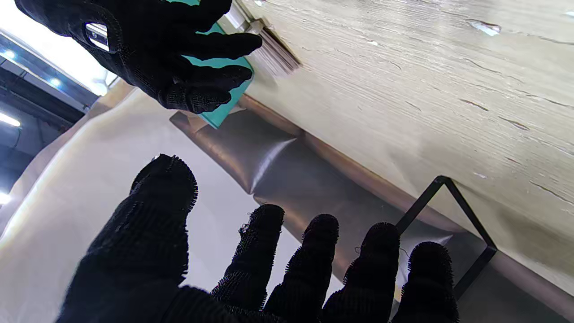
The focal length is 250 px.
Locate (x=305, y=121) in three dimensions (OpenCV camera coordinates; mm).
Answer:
(58, -116, 573)

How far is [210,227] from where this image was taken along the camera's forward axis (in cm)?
63.4

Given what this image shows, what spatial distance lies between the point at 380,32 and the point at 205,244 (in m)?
0.58

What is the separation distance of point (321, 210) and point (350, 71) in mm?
330

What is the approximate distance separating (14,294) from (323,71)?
3.342 feet

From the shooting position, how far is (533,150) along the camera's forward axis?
0.614ft

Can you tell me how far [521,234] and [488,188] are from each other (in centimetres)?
9.1

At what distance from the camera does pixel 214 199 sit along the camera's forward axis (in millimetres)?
656

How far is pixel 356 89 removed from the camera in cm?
30.6

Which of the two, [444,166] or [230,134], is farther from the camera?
[230,134]

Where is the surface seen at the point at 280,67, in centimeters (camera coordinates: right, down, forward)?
(-0.1, -17.2, 40.4)

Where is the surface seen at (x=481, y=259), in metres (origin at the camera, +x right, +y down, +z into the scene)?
(0.331, 0.145, 0.400)

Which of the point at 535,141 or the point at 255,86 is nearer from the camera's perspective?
the point at 535,141

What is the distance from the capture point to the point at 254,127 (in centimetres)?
68.3

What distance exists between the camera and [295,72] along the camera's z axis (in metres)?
0.40

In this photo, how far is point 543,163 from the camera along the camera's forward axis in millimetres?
191

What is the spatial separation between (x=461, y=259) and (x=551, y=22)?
0.41m

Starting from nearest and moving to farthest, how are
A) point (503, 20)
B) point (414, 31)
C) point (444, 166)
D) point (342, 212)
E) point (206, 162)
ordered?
point (503, 20) < point (414, 31) < point (444, 166) < point (342, 212) < point (206, 162)

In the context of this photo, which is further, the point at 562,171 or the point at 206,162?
the point at 206,162

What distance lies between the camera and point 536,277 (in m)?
0.35

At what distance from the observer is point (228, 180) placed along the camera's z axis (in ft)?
2.17

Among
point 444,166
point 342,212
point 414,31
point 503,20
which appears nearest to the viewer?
point 503,20

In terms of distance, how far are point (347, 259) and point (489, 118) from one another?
0.37 m
